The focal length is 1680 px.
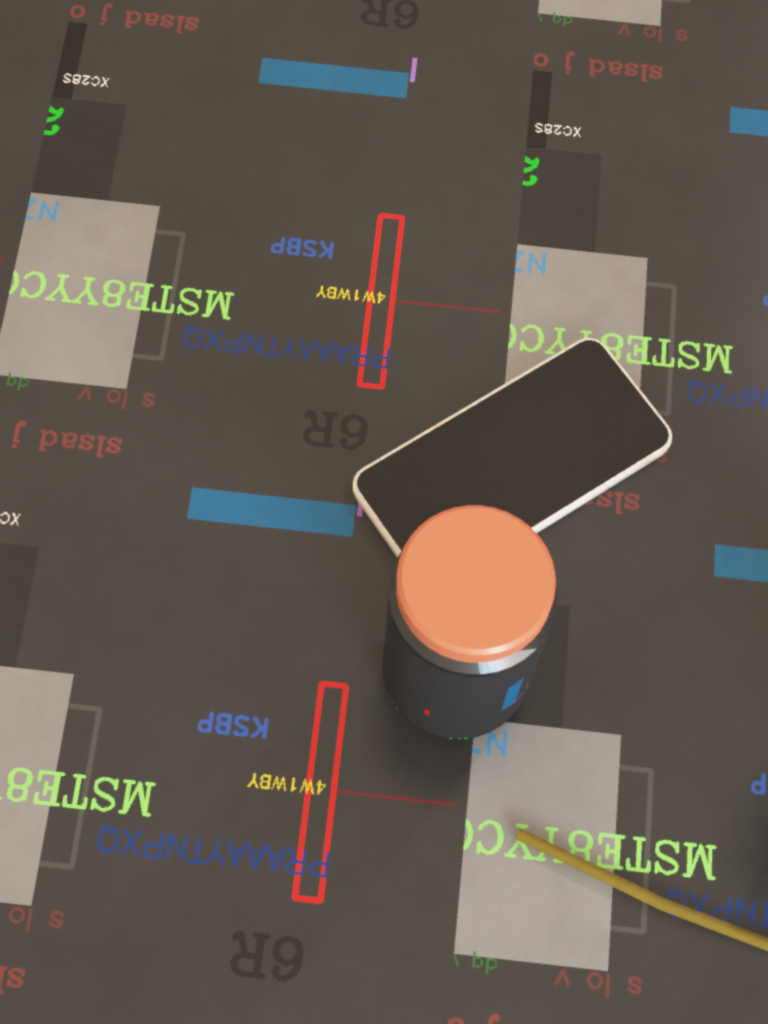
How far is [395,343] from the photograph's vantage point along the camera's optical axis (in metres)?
0.91

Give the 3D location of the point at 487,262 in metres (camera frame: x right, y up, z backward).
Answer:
(0.057, 0.138, -0.931)

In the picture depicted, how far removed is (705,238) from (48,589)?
1.338 ft

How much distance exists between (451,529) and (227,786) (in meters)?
0.19

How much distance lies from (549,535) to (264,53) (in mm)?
337

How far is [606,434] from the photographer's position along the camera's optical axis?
88.4 cm

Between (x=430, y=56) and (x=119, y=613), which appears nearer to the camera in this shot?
(x=119, y=613)

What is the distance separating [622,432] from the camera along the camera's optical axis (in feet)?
2.90

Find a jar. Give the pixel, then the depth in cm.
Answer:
(467, 620), 70.8 cm

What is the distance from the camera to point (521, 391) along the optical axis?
0.89 m

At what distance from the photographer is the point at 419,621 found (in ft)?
2.32

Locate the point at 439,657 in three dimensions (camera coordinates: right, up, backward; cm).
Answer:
(2.4, -6.2, -71.9)

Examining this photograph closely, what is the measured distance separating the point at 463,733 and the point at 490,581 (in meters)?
0.12

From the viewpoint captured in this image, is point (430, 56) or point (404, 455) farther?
point (430, 56)

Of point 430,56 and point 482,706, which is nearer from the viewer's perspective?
point 482,706

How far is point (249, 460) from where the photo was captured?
2.894 ft

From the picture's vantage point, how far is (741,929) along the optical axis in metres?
0.79

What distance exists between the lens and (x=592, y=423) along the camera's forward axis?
2.907 feet
